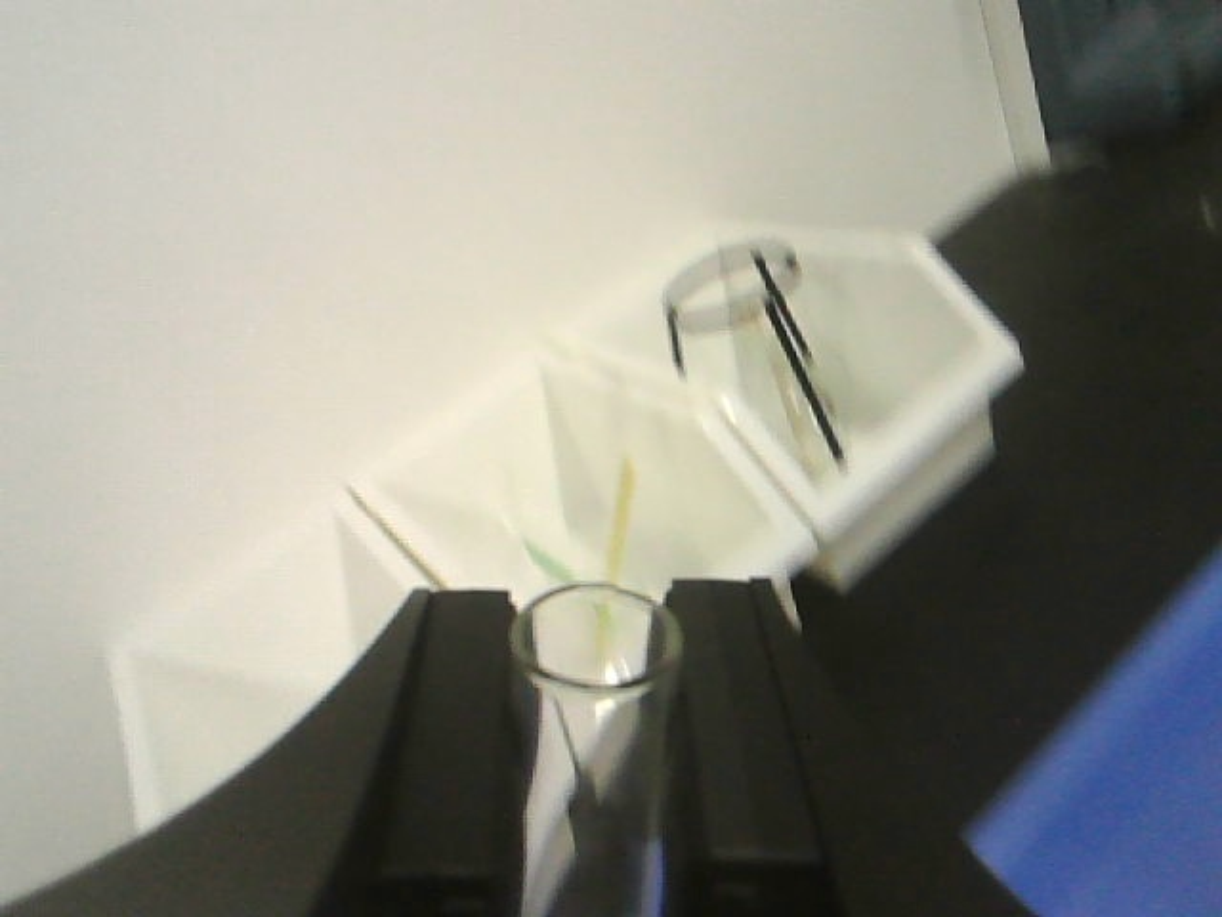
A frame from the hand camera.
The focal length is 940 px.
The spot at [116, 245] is 295 mm above the table.
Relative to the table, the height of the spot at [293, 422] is 166 mm.
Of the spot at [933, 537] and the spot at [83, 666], the spot at [933, 537] is lower.
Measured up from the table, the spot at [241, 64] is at 347 mm.
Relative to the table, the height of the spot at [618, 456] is 76 mm.
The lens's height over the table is 340 mm.
